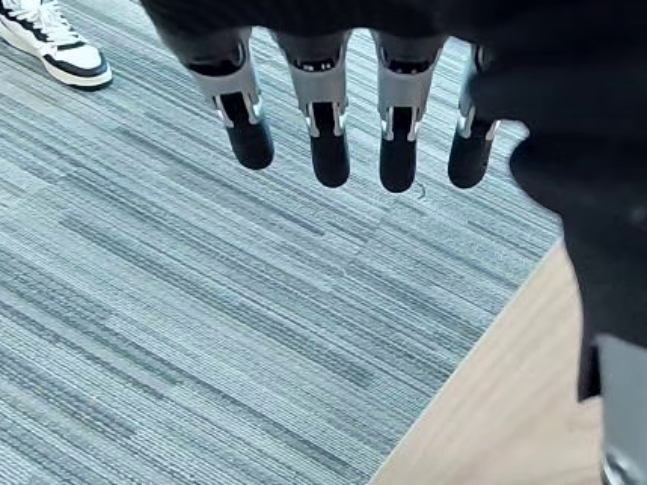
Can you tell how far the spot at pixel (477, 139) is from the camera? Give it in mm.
150 millimeters.

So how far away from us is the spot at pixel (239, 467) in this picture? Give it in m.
0.543 meters.

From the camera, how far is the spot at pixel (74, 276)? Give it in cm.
69.8 centimeters.

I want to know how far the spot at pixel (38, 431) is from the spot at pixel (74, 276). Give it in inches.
8.9 inches.

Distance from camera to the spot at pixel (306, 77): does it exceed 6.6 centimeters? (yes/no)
Yes.

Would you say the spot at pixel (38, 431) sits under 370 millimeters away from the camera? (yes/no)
No.

